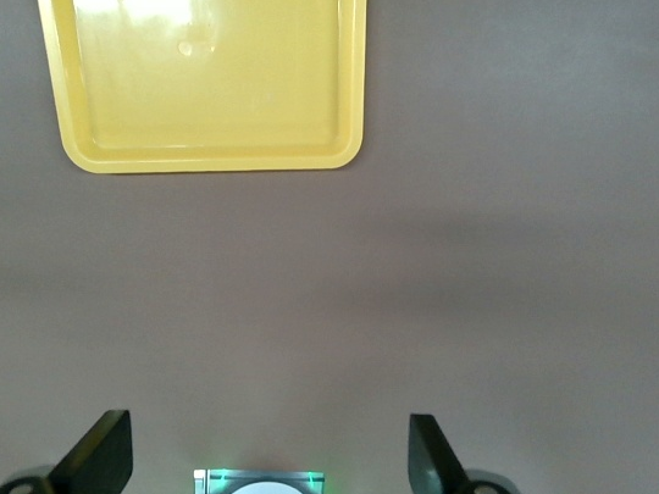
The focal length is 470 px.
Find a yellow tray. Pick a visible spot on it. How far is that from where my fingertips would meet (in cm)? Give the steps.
Where the fingertips would meet: pixel (274, 422), depth: about 16.4 cm
Yellow tray: pixel (199, 151), depth: about 54.9 cm
Forward = object depth - fingertip depth = 54.9 - 16.4 = 38.5 cm
Right of the fingertips: about -11.3 cm
Down from the fingertips: about -17.5 cm
Total distance = sqrt(forward^2 + right^2 + down^2) = sqrt(38.5^2 + (-11.3)^2 + (-17.5)^2) = 43.8 cm
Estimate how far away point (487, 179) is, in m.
0.583
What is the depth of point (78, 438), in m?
0.673
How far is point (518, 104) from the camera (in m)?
0.555
